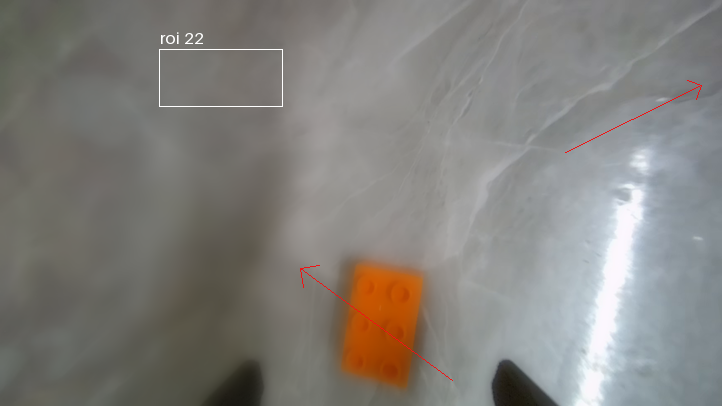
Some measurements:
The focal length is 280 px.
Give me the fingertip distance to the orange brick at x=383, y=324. Roughly 34 mm.
